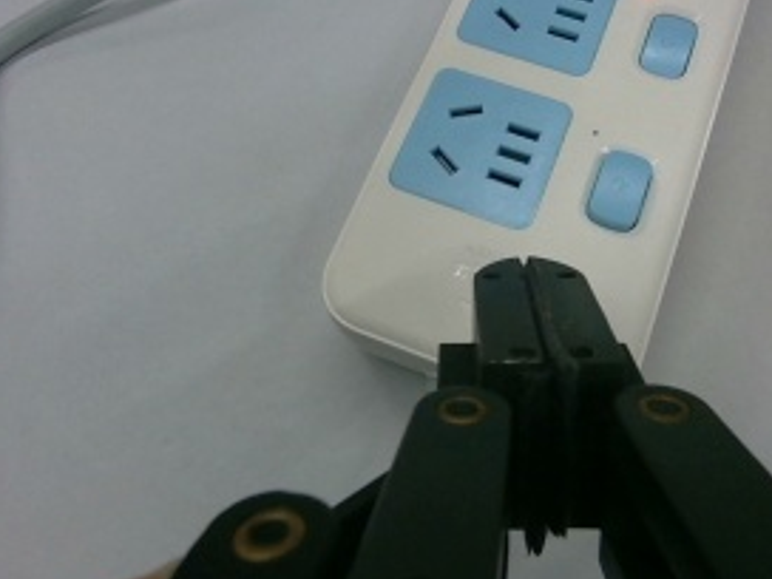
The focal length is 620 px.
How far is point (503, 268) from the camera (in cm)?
11.1
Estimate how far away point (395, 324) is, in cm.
12.9
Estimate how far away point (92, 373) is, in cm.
15.6
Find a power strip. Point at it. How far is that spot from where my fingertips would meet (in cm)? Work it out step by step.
Where the fingertips would meet: at (526, 308), depth ~ 11.4 cm
Power strip: at (537, 160), depth ~ 14.0 cm
Ahead = object depth - fingertip depth = 14.0 - 11.4 = 2.6 cm
Right of the fingertips ~ 0.5 cm
Down from the fingertips ~ -3.2 cm
Straight-line distance = sqrt(ahead**2 + right**2 + down**2) = sqrt(2.6**2 + 0.5**2 + (-3.2)**2) = 4.2 cm
